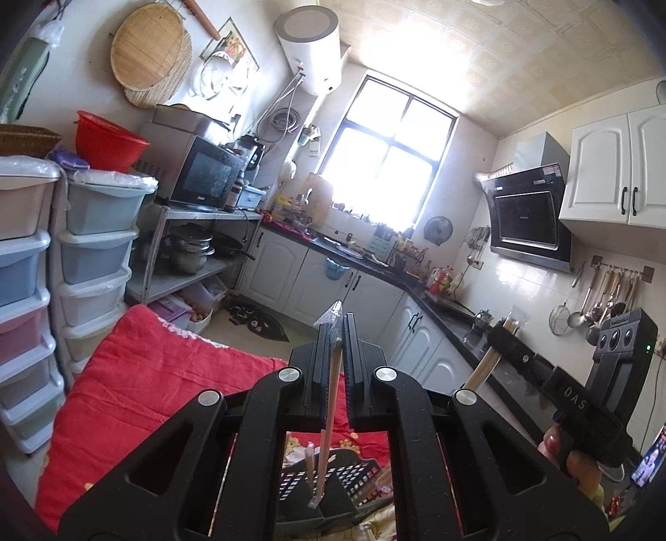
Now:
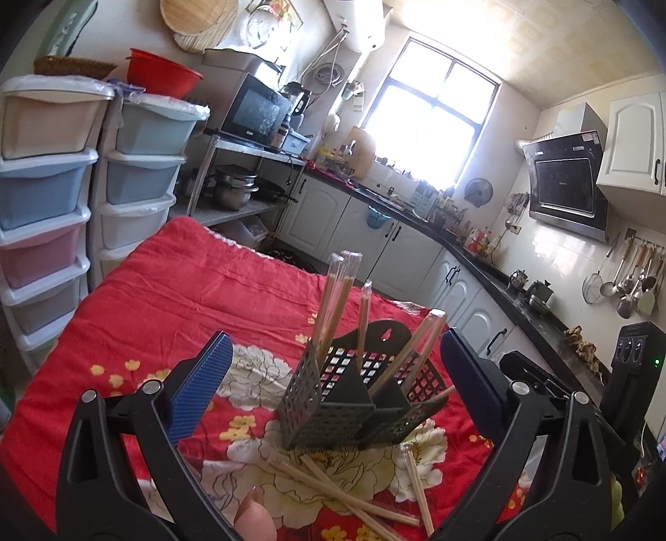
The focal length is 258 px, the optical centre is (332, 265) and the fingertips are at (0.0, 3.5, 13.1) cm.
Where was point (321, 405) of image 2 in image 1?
[278, 525]
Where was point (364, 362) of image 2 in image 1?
[313, 478]
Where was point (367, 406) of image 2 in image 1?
[317, 519]
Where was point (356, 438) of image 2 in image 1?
[317, 528]
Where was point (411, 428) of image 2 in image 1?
[367, 514]
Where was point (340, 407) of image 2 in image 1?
[294, 523]
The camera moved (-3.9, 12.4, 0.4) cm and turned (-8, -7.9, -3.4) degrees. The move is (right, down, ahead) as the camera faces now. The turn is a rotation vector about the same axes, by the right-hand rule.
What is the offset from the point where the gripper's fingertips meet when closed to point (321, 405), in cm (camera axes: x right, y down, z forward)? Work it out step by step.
Same point in image 1: (278, 525)
Lens distortion: too large to triangulate
Depth ≈ 19.9 cm
Right of the camera ≈ -0.9 cm
Down from the camera ≈ 12.2 cm
Offset = (right, down, depth) − fingertips = (-0.9, 12.2, 19.9) − (0.0, 3.5, 13.1) = (-0.9, 8.7, 6.8) cm
Would the fingertips close on that exact spot? no
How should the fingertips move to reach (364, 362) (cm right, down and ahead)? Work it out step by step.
Same point in image 1: (313, 478)
Lens distortion: too large to triangulate
Depth ≈ 28.6 cm
Right of the camera ≈ 3.7 cm
Down from the camera ≈ 11.4 cm
Offset = (right, down, depth) − fingertips = (3.7, 11.4, 28.6) − (0.0, 3.5, 13.1) = (3.7, 7.9, 15.5) cm
Would the fingertips close on that exact spot? no
